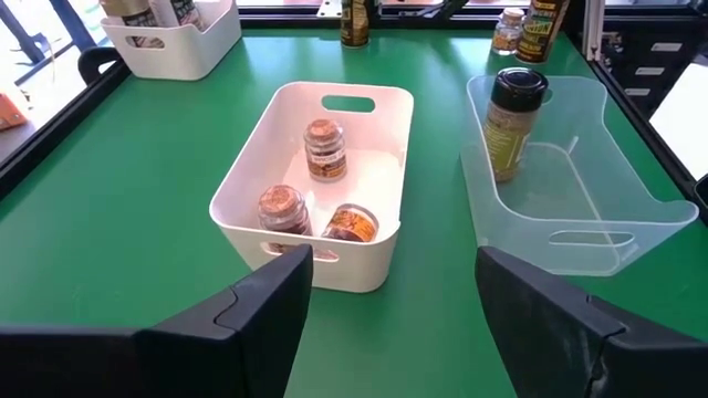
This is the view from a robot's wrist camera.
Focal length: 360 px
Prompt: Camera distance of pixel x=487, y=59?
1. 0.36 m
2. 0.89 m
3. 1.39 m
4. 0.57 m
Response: 4

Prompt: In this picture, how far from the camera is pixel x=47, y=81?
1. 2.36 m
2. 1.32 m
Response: 1

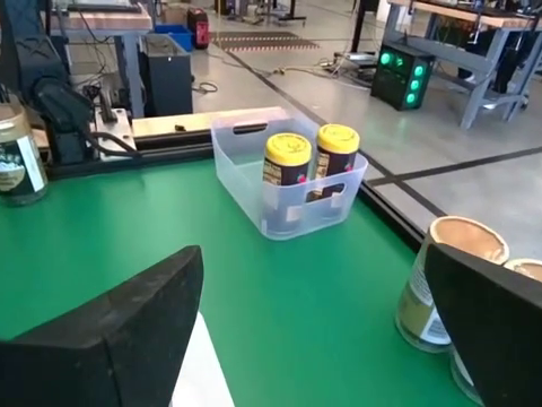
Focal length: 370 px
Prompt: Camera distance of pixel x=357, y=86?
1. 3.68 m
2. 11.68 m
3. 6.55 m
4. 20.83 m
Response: 1

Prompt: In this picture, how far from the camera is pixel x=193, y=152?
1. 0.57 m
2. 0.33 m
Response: 1

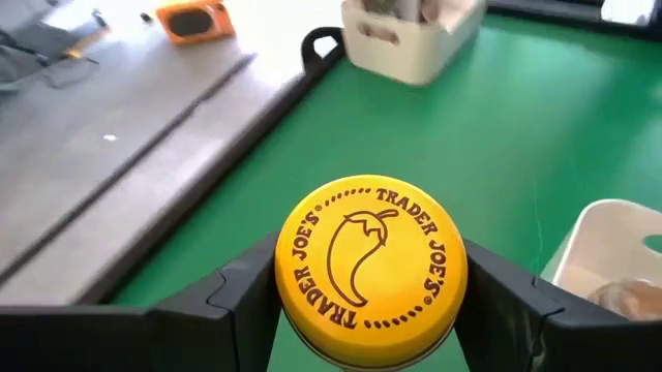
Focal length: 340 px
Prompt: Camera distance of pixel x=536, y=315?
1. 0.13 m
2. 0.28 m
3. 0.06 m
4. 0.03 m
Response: 3

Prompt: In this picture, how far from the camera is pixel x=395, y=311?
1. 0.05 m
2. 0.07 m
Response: 2

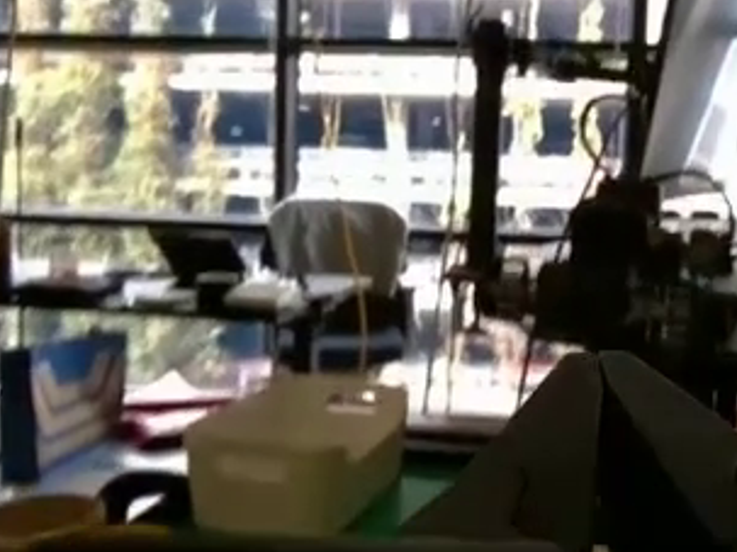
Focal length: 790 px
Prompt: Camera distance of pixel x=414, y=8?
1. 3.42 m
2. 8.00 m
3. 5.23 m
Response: 1

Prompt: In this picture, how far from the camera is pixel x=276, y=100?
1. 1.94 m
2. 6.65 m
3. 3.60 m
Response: 3

